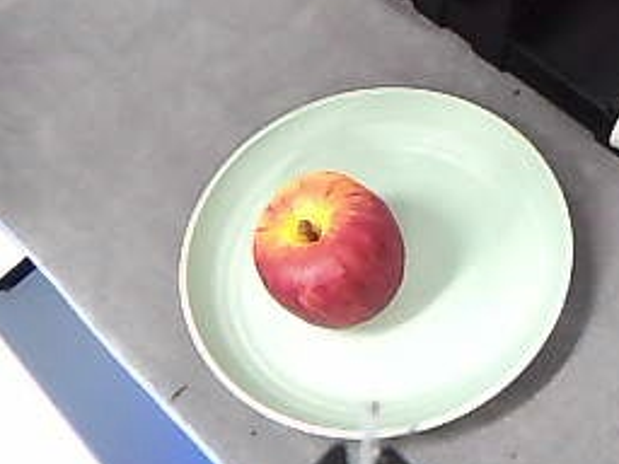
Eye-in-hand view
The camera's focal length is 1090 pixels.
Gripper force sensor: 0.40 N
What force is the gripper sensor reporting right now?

The gripper force sensor reads 0.40 N.

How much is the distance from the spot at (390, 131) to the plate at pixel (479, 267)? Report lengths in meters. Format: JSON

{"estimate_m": 0.095}

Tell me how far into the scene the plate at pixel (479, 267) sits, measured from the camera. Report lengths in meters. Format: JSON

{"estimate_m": 0.552}

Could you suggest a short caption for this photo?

A red and yellow apple rests on a pale green plate.

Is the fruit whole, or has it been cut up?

The fruit is whole.

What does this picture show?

It shows a single apple on a light green plate, set on a grey surface with a dark object in the upper right corner.

